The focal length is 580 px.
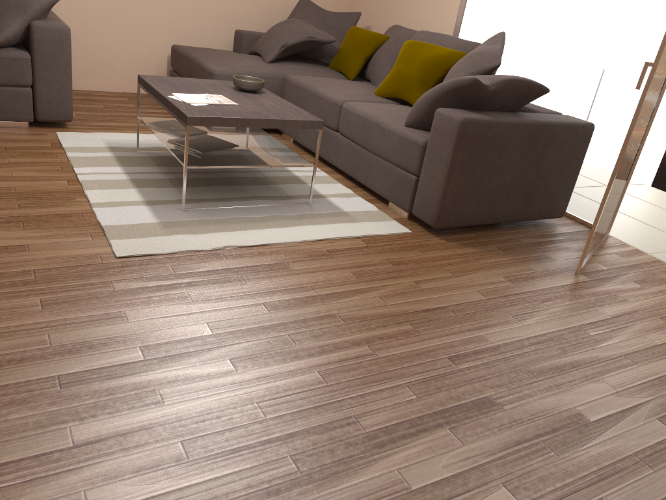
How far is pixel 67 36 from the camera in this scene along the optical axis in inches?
164

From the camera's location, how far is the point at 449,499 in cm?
171

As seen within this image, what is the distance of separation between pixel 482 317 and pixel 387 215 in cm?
125

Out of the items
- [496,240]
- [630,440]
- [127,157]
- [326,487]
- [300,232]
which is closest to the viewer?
[326,487]

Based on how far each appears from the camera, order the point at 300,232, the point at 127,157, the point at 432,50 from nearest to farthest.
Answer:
the point at 300,232, the point at 127,157, the point at 432,50

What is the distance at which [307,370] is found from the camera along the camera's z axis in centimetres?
217

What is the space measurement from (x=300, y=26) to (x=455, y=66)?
6.39 ft

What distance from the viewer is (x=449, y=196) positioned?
11.5 feet

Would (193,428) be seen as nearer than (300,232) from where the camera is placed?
Yes

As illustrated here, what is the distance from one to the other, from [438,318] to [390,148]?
1.54 meters

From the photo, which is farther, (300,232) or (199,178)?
(199,178)

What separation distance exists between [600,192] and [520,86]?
1.16 m

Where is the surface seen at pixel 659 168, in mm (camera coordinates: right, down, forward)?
(5188, -1285, 9156)

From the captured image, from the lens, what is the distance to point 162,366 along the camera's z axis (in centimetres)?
205

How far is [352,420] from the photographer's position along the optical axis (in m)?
1.96

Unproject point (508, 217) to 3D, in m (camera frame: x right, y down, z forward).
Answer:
(1.18, -0.22, 3.88)

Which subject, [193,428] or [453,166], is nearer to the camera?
[193,428]

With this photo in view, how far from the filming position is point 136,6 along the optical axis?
5.61 m

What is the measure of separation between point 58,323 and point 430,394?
56.2 inches

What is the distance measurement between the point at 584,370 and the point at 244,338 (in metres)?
1.46

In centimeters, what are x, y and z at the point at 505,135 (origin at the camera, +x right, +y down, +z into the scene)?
(105, -70, 352)

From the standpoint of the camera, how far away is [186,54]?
5349 mm

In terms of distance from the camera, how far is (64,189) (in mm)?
3367
